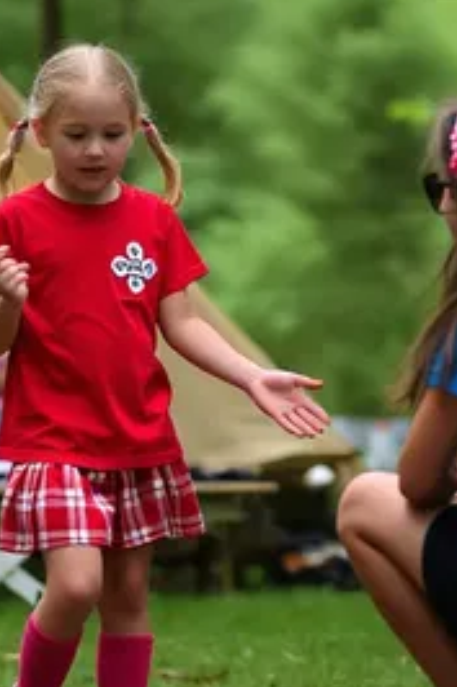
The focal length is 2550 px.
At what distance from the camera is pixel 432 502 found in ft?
14.7

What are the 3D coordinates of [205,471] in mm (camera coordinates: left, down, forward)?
(96, 526, 10579)

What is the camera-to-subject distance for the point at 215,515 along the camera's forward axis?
10.2 m

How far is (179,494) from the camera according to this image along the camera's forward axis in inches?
211

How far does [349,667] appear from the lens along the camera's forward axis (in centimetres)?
755

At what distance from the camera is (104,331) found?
5.30m

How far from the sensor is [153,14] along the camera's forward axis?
1201 inches

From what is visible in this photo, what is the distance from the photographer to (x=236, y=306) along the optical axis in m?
30.3

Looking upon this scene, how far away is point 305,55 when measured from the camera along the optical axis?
99.8ft

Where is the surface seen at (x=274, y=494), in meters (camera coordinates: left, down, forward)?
(-0.21, 0.67, 11.34)

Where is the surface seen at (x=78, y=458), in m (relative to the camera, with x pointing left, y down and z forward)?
(0.31, 0.23, 5.25)

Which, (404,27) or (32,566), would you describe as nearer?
(32,566)

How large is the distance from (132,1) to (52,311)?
25.4 meters

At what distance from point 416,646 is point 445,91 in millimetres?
25833

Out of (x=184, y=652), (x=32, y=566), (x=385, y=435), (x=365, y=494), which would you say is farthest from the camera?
(x=385, y=435)

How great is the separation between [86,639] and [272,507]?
283cm

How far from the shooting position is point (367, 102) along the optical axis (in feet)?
99.6

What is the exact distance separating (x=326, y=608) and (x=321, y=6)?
21.2 metres

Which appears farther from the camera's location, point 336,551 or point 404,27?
point 404,27

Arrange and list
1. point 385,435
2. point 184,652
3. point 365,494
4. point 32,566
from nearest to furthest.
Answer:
point 365,494 → point 184,652 → point 32,566 → point 385,435

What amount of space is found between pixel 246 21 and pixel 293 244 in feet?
10.9

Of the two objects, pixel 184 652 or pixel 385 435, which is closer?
pixel 184 652

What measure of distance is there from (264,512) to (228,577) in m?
0.58
